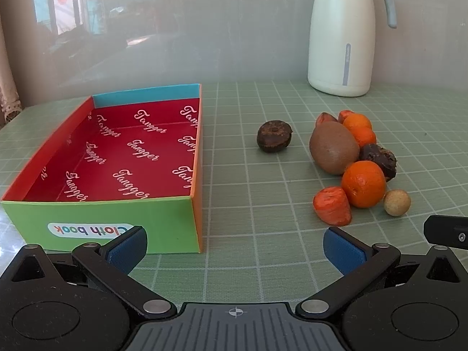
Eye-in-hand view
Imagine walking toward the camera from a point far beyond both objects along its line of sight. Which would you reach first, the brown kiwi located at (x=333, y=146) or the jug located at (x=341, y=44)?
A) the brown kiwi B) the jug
B)
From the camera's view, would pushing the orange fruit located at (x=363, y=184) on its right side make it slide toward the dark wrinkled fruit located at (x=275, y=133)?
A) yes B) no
A)
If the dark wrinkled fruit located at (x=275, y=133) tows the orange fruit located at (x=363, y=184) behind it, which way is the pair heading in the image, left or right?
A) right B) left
B)
